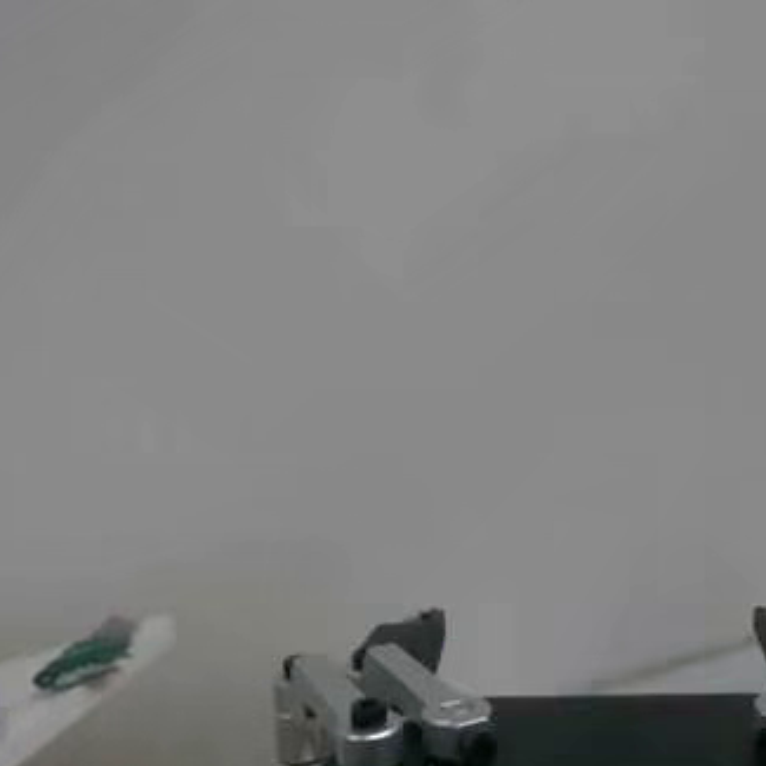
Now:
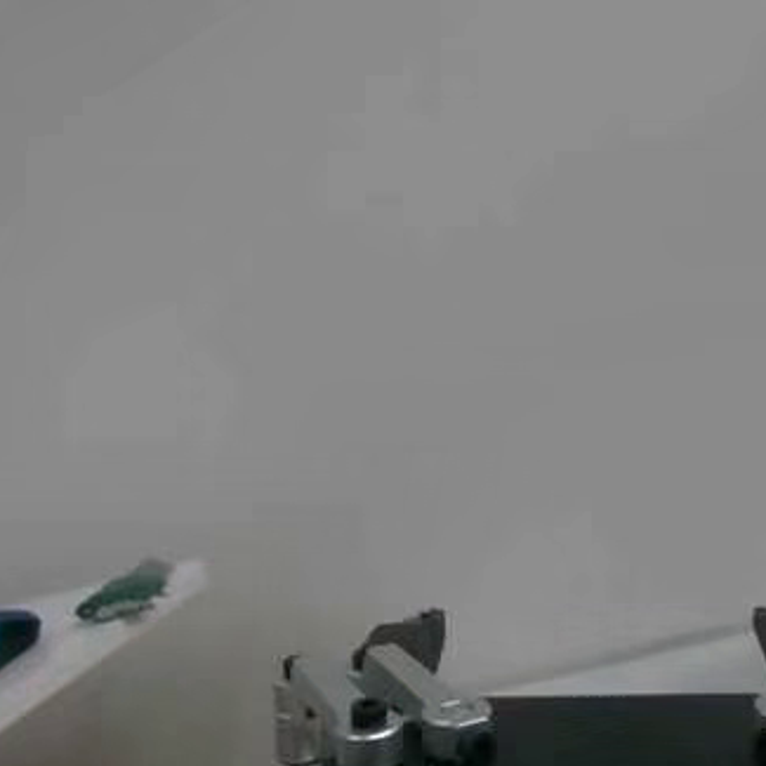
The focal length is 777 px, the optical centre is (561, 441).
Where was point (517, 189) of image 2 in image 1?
[478, 216]
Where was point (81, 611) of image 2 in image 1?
[39, 680]
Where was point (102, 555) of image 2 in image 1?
[66, 615]
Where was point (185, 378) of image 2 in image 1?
[145, 426]
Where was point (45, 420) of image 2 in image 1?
[0, 478]
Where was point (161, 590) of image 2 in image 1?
[125, 651]
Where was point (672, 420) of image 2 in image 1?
[650, 441]
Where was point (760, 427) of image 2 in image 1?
[738, 443]
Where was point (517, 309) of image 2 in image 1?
[485, 337]
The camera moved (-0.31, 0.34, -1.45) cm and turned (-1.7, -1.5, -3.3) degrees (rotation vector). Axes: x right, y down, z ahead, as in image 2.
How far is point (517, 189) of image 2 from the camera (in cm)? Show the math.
Match in image 1: (478, 216)
Lens distortion: small
With the camera's turn undone = (478, 216) rotated by (1.7, 1.5, 3.3) degrees = (512, 187)
Disparity in x = 512 − 517 = -5 px, too small to triangulate
Depth ≈ 62.5 cm
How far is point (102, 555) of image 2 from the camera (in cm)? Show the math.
Match in image 1: (66, 615)
Lens distortion: small
With the camera's turn undone = (66, 615) rotated by (1.7, 1.5, 3.3) degrees = (88, 561)
Disparity in x = 88 − 102 = -14 px
Pixels from centre = 88 − 561 = -473 px
Depth = (focal length × move right − pixels from centre × move ahead) / disparity = (777 × (-0.31) − (-473) × (-1.45)) / (-14) = (-240.87 − 685.85) / (-14) = -926.72 / (-14) = 66.2 cm
